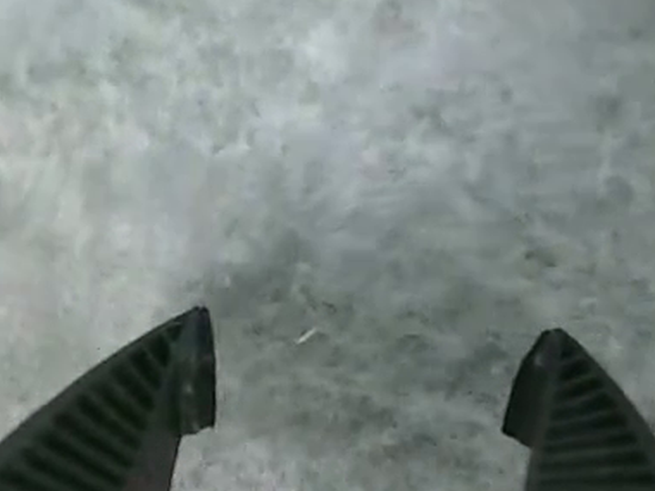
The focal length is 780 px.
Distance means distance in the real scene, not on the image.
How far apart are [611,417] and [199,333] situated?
2.27 inches

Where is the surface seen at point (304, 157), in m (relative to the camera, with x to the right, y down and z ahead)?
(-0.004, -0.014, 0.121)

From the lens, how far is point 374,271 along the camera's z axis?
0.413 feet

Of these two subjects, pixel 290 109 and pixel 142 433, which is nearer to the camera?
pixel 142 433

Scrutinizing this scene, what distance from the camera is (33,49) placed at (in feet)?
0.374

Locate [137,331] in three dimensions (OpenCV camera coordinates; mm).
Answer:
(-31, 14, 124)

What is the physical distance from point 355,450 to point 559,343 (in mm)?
38

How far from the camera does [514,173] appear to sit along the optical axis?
0.125 metres

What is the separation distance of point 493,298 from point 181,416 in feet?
0.175

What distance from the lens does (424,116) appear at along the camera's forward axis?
12.1cm

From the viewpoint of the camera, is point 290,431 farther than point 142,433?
Yes

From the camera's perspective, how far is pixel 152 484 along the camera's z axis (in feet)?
0.323

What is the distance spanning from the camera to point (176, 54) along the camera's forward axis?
116 millimetres

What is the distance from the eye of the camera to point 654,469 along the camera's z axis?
0.096m

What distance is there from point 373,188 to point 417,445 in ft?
0.145

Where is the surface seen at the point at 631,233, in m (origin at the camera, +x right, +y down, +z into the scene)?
(0.049, -0.002, 0.129)

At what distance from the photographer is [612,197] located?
12.7 centimetres

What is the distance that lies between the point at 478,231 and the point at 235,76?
46mm

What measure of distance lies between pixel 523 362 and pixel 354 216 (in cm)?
3.4

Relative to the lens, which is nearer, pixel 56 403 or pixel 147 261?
pixel 56 403

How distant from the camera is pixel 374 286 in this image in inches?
4.98
